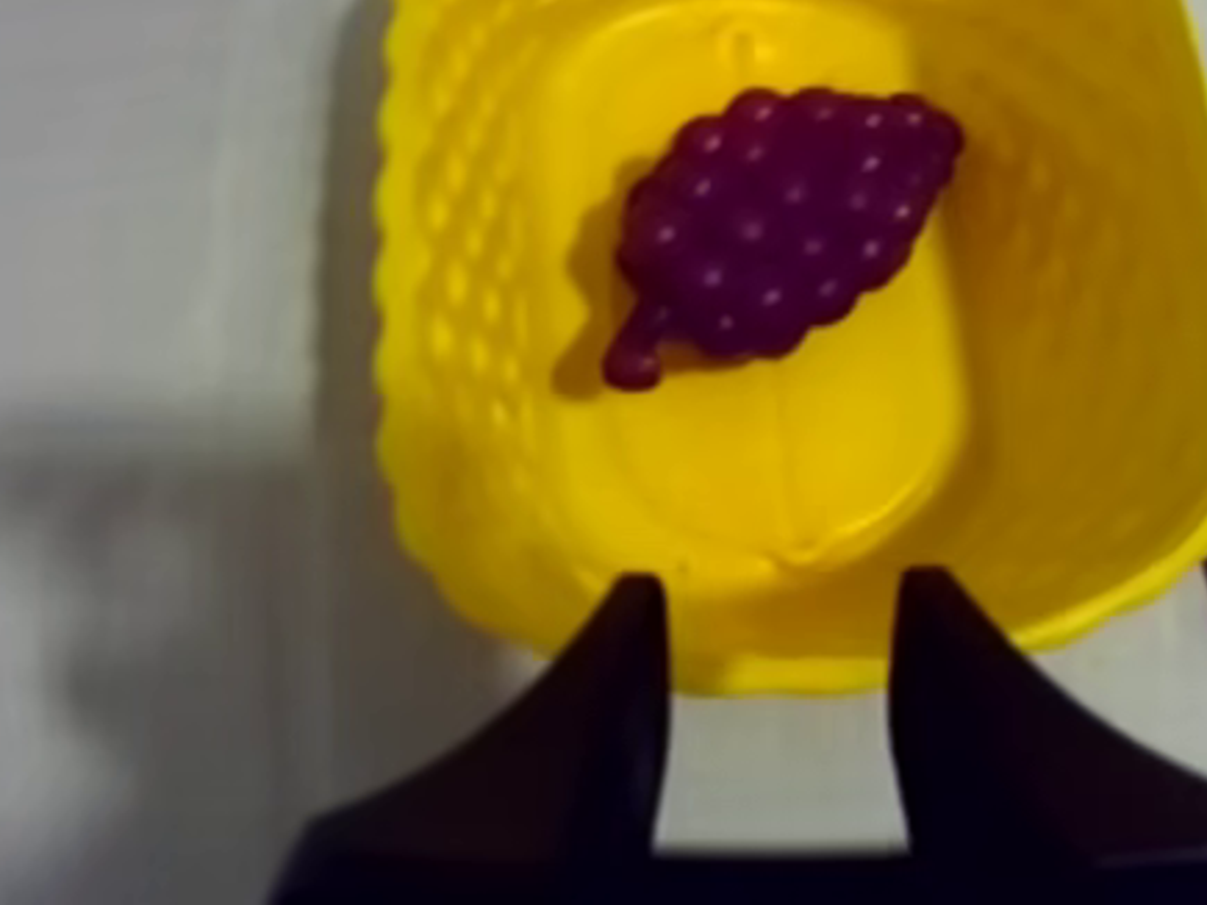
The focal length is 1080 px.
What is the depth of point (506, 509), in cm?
24.6
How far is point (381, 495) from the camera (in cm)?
30.3
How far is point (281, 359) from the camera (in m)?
0.307
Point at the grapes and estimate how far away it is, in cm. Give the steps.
Pixel: (781, 223)
Endpoints: (744, 91), (802, 340)
Size in pixels = sqrt((802 - 744)^2 + (340 - 91)^2) = 256 px
Physical size ≈ 7.1 cm
Distance from the camera = focal length * physical size / size in pixels = 1080 * 7.1 / 256 = 30.0 cm
